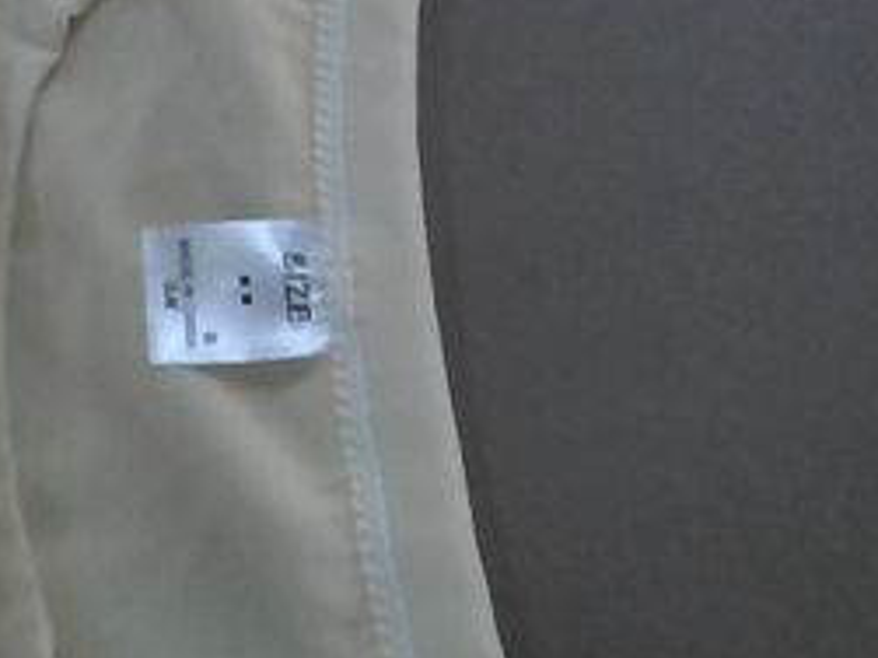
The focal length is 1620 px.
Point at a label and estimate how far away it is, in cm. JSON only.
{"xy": [239, 285], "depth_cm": 23.2}
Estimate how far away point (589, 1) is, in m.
0.245
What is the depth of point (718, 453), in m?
0.217
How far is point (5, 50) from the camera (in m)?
0.256
